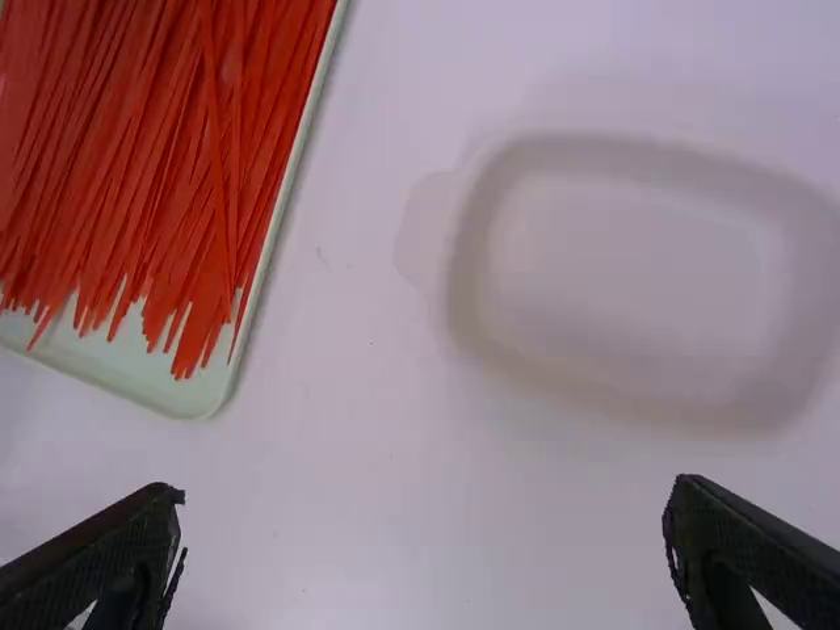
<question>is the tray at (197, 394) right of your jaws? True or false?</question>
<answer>false</answer>
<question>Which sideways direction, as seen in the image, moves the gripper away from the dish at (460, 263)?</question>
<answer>left</answer>
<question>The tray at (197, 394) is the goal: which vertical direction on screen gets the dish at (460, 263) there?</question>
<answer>down</answer>
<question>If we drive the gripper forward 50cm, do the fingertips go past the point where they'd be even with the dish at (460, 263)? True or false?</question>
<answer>true</answer>
